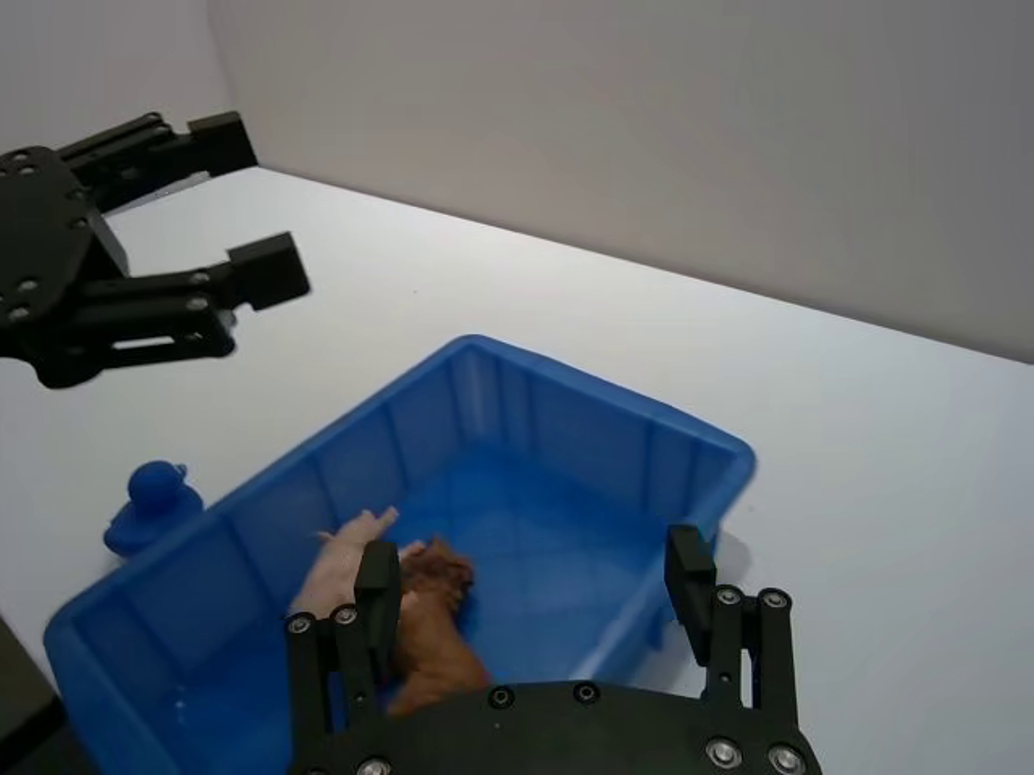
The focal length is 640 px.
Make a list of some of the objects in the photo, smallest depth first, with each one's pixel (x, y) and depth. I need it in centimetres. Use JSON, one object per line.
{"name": "brown toy animal", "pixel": [433, 659], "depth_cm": 26.1}
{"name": "blue rubber duck", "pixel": [160, 498], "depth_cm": 34.2}
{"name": "blue plastic bin", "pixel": [563, 486], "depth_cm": 36.4}

